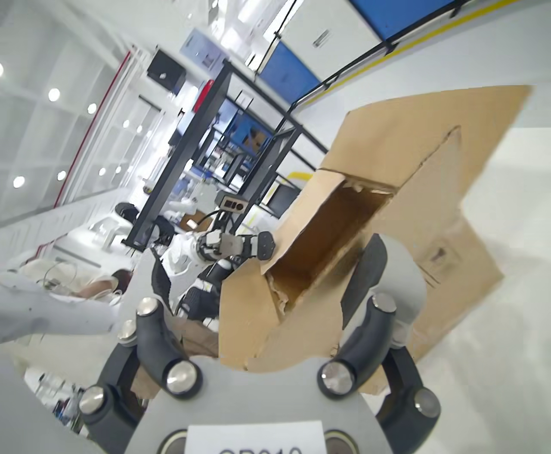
What is the distance between the camera and the point at column 470, row 198, in centimetres? No need to be exact. Tell me briefly.
Answer:
31 cm.
From the camera, how far is the point at column 252, row 186, in centimetres? No need to be exact. Tell me briefly.
Answer:
Close to 95 cm.
Given the point at column 264, row 175 and the point at column 56, row 86, return the one closer to the camera. Tell me briefly.
Answer:
That's the point at column 264, row 175.
The point at column 403, row 249 is it farther from camera than the point at column 313, row 382? Answer yes or no.
Answer:
yes
